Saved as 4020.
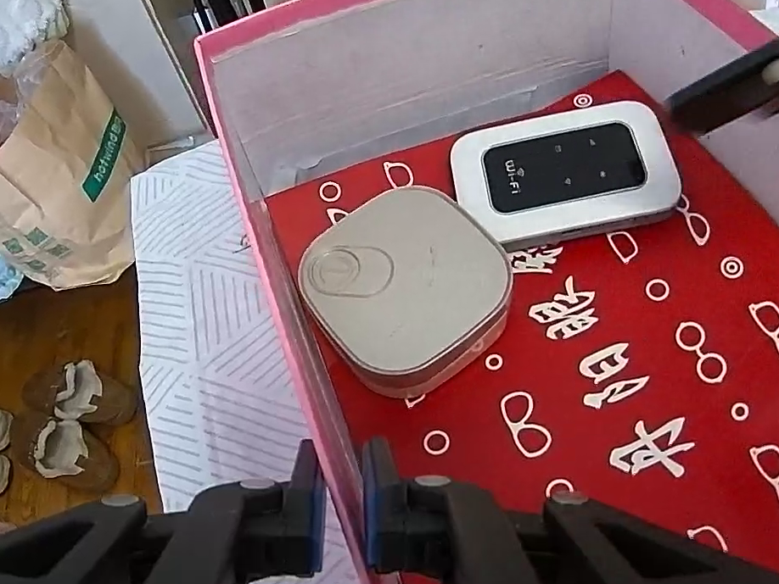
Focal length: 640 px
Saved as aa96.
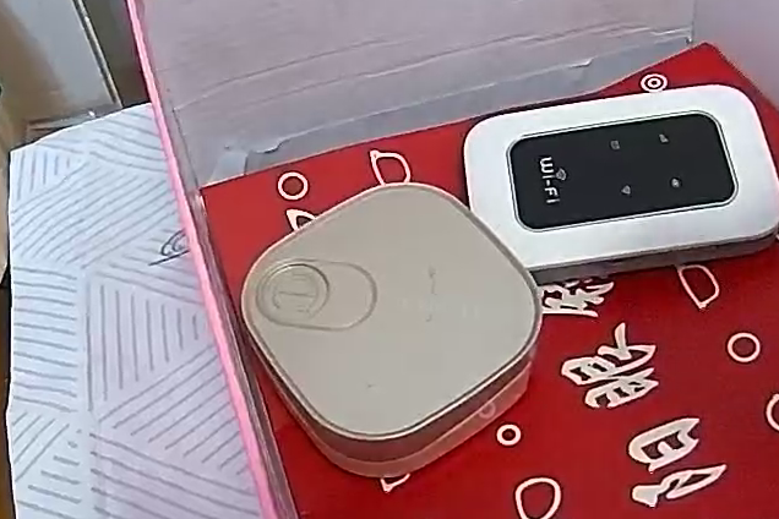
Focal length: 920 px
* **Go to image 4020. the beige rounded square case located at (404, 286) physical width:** 0.075 m
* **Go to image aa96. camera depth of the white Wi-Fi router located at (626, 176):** 0.274 m
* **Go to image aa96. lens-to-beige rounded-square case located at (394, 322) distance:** 0.248 m
